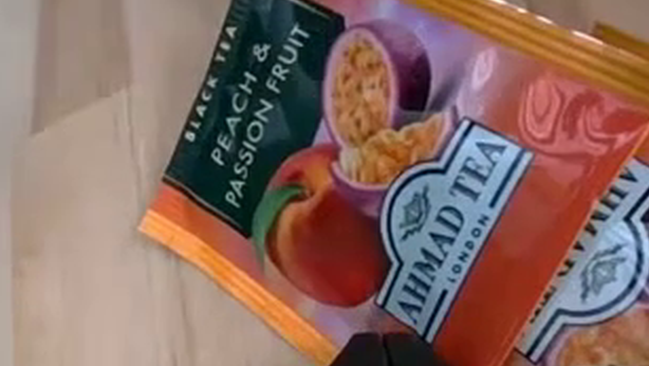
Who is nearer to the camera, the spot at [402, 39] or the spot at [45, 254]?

the spot at [402, 39]

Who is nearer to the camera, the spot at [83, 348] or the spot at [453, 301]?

the spot at [453, 301]

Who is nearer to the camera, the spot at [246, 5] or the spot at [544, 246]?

the spot at [544, 246]

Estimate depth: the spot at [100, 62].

approximately 13.6 centimeters

